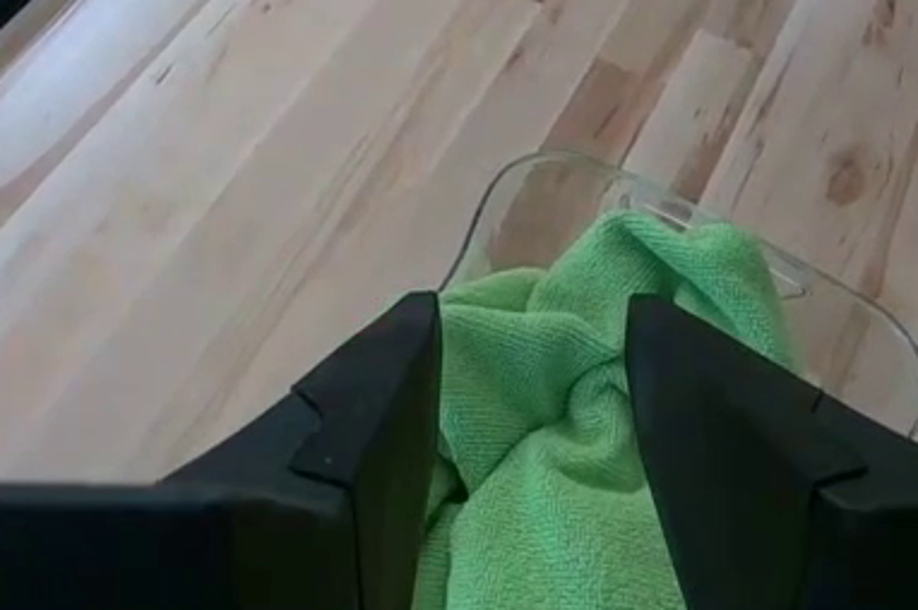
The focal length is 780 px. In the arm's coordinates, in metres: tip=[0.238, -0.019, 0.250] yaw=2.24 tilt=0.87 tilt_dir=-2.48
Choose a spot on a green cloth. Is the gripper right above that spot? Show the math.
Green cloth: pixel (544, 541)
Where the gripper would land: (500, 508)
Offset right in the picture ≈ 0.013 m
Offset up in the picture ≈ -0.011 m
Picture right, in the arm's axes = (cos(yaw), sin(yaw)) = (cos(2.24), sin(2.24)) = (-0.620, 0.784)
Picture up, in the arm's axes = (-sin(yaw), cos(yaw)) = (-0.784, -0.620)
Move = offset right * picture right + offset up * picture up = 0.013 * (-0.620, 0.784) + (-0.011) * (-0.784, -0.620) = (0.001, 0.017) m
Goal = tip + move = (0.238, -0.019) + (0.001, 0.017) = (0.239, -0.002) m
Length of the move = sqrt(0.001^2 + 0.017^2) = 0.017 m
Lined up (within 0.02 m)? 0.017 < 0.02, so yes
